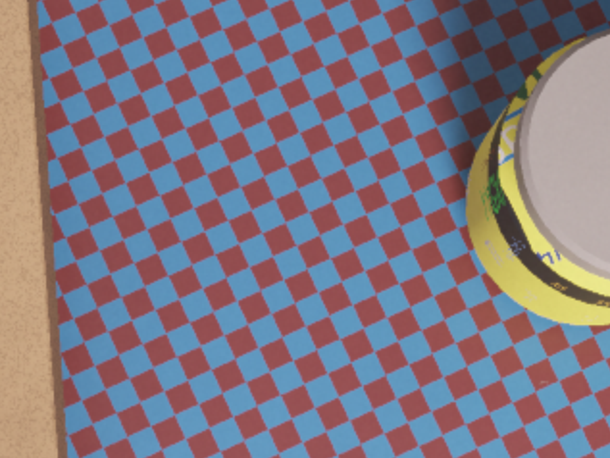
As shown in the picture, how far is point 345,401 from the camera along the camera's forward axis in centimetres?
60.7

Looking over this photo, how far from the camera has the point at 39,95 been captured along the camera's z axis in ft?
1.964

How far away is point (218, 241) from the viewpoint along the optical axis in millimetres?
613

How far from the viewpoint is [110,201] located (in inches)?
24.14

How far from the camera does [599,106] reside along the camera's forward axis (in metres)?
0.526

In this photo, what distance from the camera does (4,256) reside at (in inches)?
22.24
